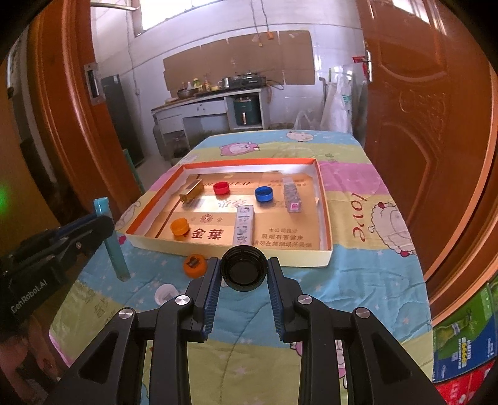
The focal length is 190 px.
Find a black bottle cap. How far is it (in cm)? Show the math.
Pixel: (244, 268)
Opposite edges: (244, 245), (244, 292)
Apparent size = 292 − 245 = 47 px
True size ≈ 3.1 cm
Distance = focal length × true size / apparent size = 190 × 3.1 / 47 = 12.5 cm
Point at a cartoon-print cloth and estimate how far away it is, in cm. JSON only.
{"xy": [358, 265], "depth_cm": 20.3}
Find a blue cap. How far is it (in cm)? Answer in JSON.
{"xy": [265, 193], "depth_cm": 32.2}
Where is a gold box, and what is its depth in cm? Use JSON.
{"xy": [192, 190], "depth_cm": 35.6}
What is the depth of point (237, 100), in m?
1.614
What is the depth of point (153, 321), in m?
0.068
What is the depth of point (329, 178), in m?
0.352
